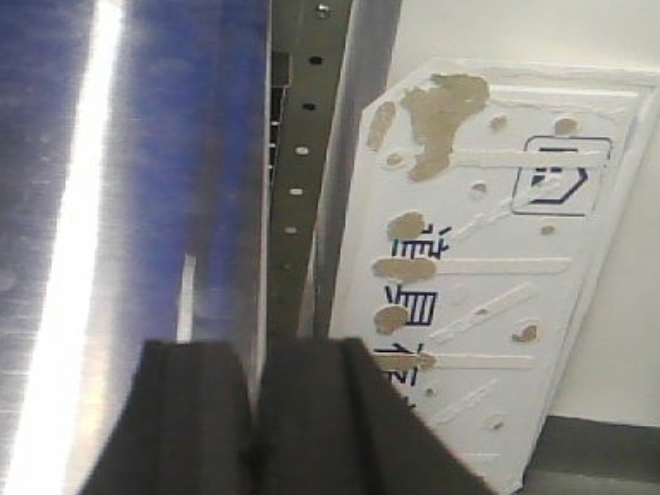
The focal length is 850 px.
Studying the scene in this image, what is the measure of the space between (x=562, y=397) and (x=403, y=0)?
23.03 inches

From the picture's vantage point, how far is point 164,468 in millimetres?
86

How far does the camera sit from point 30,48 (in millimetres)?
429

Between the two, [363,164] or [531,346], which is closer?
[363,164]

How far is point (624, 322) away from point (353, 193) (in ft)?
1.300

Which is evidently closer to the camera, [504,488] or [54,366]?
[54,366]

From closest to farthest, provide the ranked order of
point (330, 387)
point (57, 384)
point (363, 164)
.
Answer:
point (330, 387), point (57, 384), point (363, 164)

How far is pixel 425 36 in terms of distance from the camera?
0.846 metres

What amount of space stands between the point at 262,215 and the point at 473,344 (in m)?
0.732

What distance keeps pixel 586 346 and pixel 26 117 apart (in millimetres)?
873

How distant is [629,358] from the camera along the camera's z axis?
1.111 m

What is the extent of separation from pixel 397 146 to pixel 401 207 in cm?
7.2

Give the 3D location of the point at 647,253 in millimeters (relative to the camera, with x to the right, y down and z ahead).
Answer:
(357, 4, 1013)

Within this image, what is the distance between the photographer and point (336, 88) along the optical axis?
0.787m

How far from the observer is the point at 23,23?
1.488 feet

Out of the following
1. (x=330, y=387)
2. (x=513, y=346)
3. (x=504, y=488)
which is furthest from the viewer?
(x=504, y=488)

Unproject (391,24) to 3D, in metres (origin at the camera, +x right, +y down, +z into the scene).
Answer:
(0.062, -0.225, 0.851)

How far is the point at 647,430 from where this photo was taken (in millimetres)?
1185

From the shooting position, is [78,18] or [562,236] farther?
[562,236]

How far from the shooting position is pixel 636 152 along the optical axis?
3.030 feet

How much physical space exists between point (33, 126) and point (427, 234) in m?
0.620

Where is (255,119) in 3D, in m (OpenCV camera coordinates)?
(-0.035, -0.061, 0.402)

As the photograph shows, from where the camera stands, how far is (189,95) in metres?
0.412
